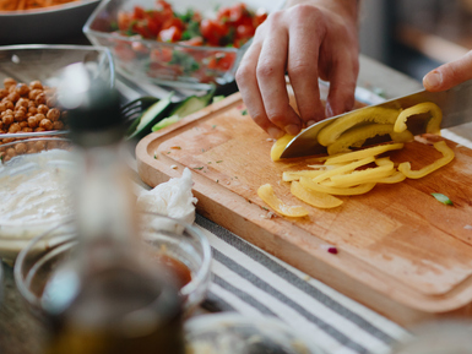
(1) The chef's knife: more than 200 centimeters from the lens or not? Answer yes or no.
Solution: no
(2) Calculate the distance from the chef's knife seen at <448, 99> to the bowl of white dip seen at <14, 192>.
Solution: About 41.2 centimeters.
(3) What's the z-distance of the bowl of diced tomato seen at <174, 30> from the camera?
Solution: Maybe 112.4 centimeters.
